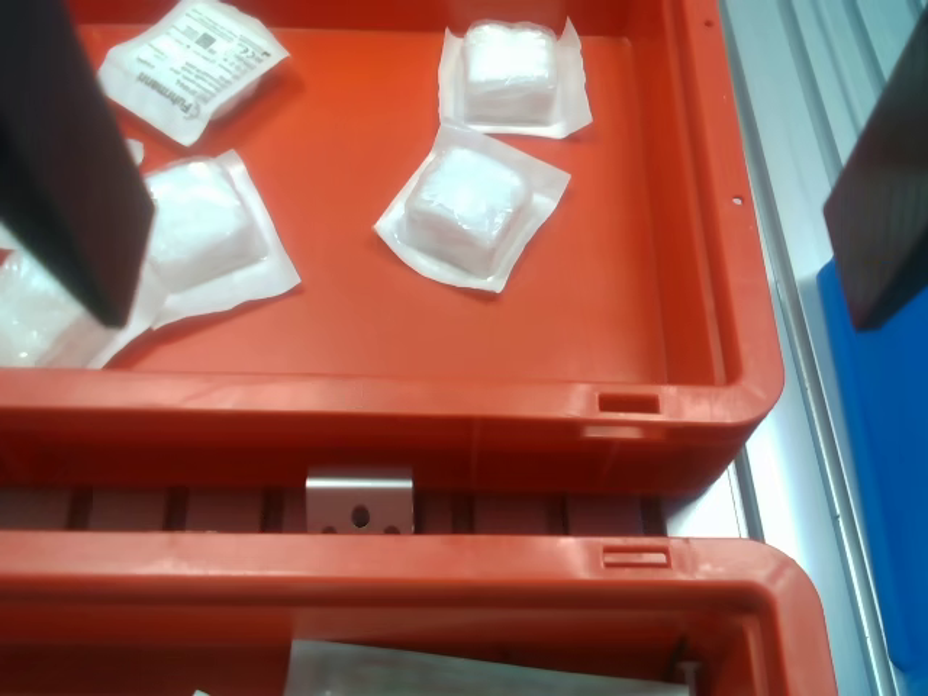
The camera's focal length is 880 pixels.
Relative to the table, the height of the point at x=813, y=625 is 8cm.
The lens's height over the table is 36cm.
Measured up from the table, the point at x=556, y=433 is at 7cm.
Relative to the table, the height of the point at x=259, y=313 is 0cm.
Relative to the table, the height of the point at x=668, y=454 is 5cm.
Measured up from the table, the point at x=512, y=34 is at 3cm.
